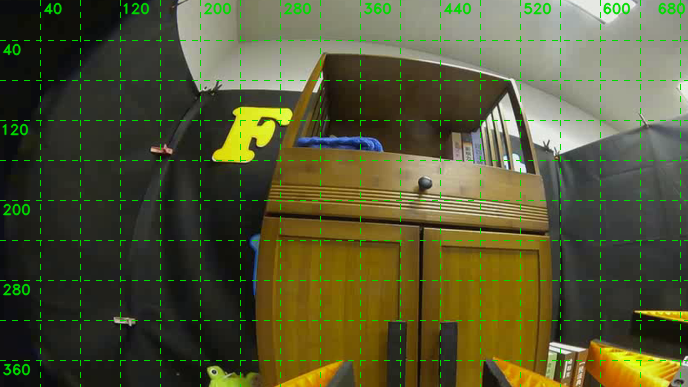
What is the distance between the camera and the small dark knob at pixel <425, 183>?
470 millimeters
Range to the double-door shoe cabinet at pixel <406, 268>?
422 millimeters
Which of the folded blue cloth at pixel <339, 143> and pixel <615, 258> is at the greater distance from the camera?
pixel <615, 258>
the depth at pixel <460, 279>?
405 millimeters
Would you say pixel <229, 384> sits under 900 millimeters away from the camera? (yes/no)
yes
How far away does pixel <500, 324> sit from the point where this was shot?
363 millimeters
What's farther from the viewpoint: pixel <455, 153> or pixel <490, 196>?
pixel <455, 153>
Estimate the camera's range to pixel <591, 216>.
900 millimeters
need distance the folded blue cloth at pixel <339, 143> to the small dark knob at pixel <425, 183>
223 millimeters
